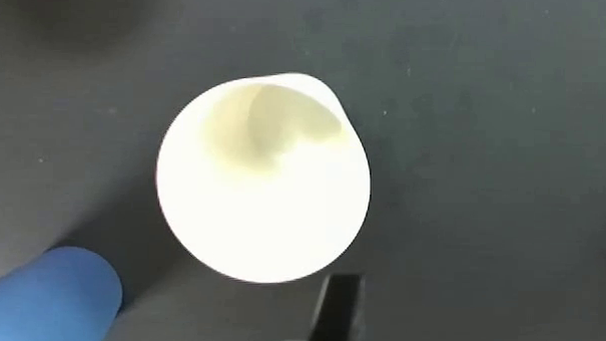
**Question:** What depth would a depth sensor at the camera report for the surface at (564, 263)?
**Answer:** 47.3 cm.

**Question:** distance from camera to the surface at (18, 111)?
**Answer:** 48.0 cm.

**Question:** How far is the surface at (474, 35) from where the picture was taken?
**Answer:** 44.4 cm.

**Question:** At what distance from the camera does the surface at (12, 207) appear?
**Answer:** 49.5 cm.

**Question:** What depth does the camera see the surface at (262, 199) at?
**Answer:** 42.2 cm.

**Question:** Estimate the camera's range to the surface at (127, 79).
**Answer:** 47.0 cm.

